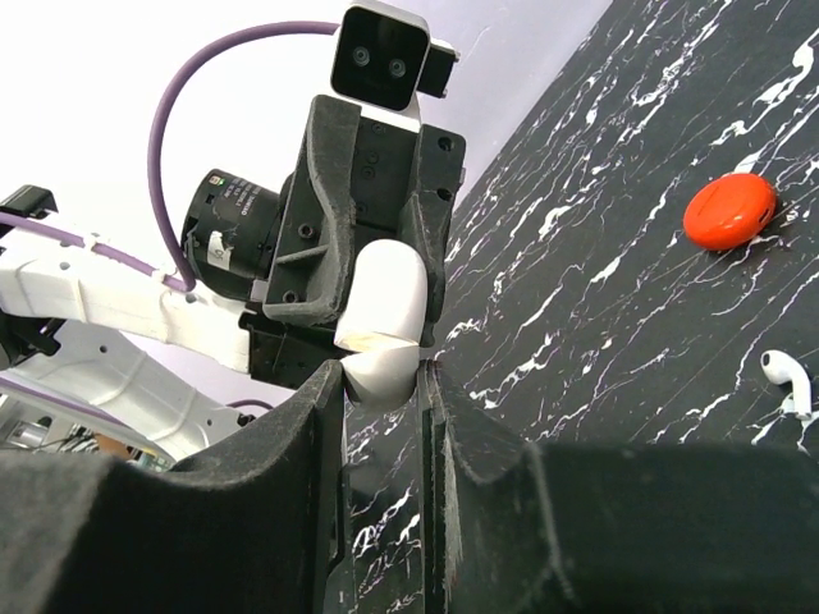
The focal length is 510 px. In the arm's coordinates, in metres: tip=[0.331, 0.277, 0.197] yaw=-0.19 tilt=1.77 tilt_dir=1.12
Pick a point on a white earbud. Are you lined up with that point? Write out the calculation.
White earbud: pixel (781, 367)
Spot straight below the gripper: (726, 578)
Error right in the picture ≈ 0.074 m
Error up in the picture ≈ 0.059 m
Picture right, in the arm's axes = (cos(yaw), sin(yaw)) = (cos(-0.19), sin(-0.19)) = (0.982, -0.189)
Picture up, in the arm's axes = (-sin(yaw), cos(yaw)) = (0.189, 0.982)
Move = error right × picture right + error up × picture up = 0.074 × (0.982, -0.189) + 0.059 × (0.189, 0.982) = (0.084, 0.044) m
Goal = tip + move = (0.331, 0.277) + (0.084, 0.044) = (0.415, 0.321) m
Length of the move = √(0.084² + 0.044²) = 0.095 m
Lined up (within 0.02 m)? 0.095 ≥ 0.02, so no
